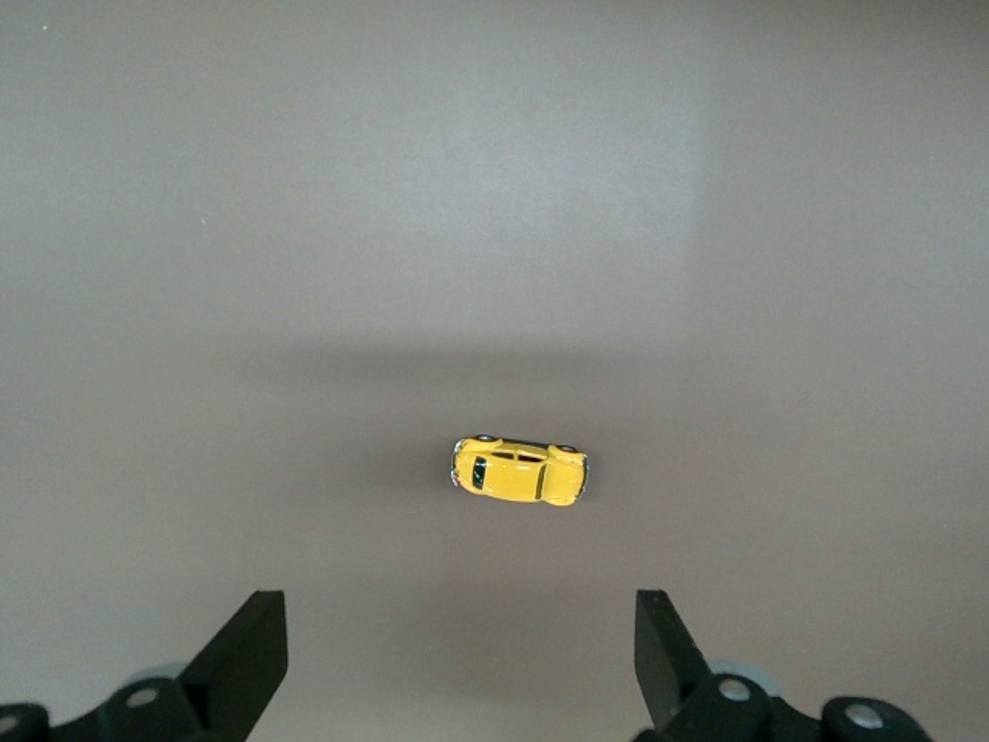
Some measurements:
Determine if the end effector, advanced 50 cm along its pointing direction, would still be short of the car at (513, 470). Return a boolean.
False
Can you confirm the car at (513, 470) lies to the right of the end effector? Return a boolean.
True
